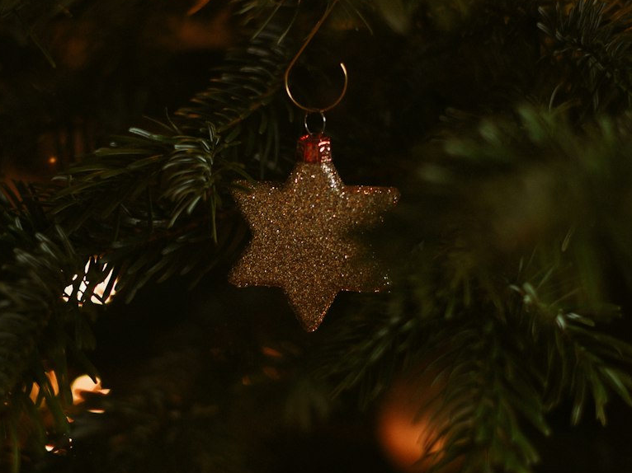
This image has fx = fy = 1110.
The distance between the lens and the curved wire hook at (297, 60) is 37 cm.
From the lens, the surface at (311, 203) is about 35 cm away.
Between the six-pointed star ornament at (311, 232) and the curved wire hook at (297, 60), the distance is 6 cm.
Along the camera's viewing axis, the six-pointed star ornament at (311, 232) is 35 cm out.
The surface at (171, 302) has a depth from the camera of 47 cm.
